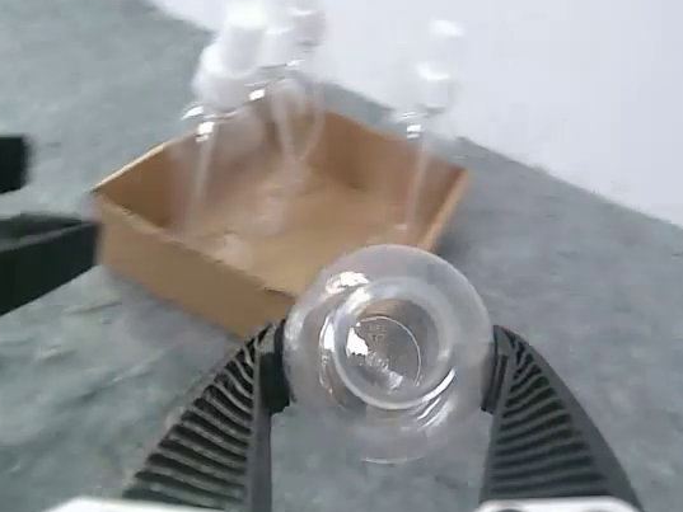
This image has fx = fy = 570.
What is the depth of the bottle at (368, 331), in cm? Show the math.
True span ≈ 4.3 cm
Opposite edges: (311, 286), (472, 413)
Span in pixels = √((472 − 311)² + (413 − 286)²) = 205 px
Depth = focal length × true span / span in pixels = 570 × 4.3 / 205 = 12.0 cm
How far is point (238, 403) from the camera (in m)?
0.10
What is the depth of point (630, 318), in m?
0.39
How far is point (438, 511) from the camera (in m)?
0.26
